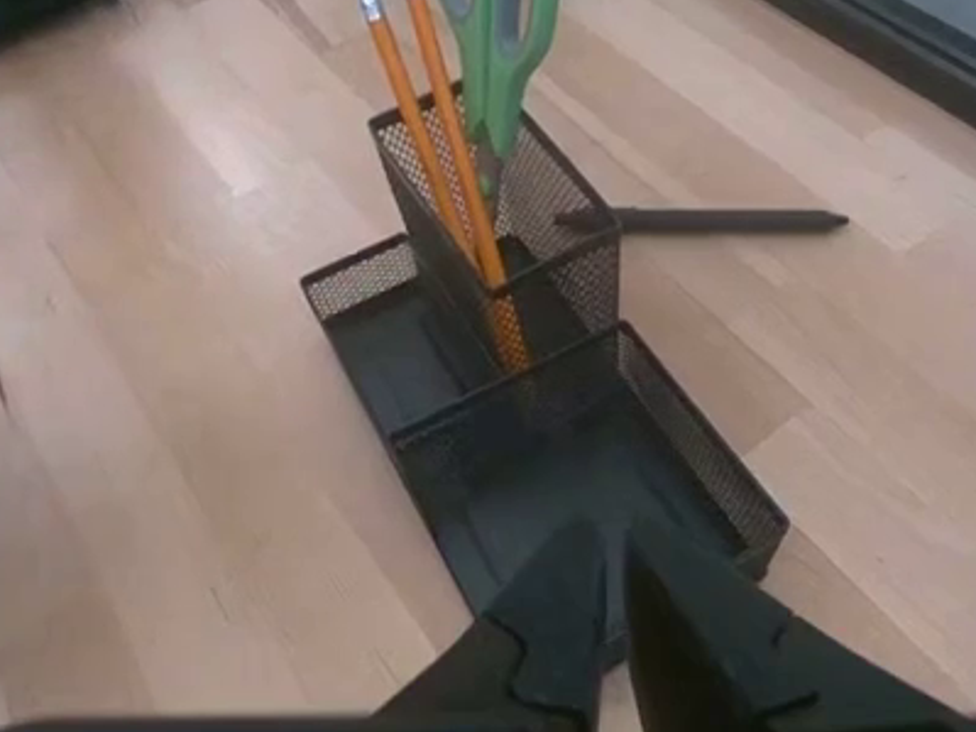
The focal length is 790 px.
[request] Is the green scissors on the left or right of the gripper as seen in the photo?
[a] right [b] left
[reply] b
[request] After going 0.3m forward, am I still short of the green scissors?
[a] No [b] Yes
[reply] a
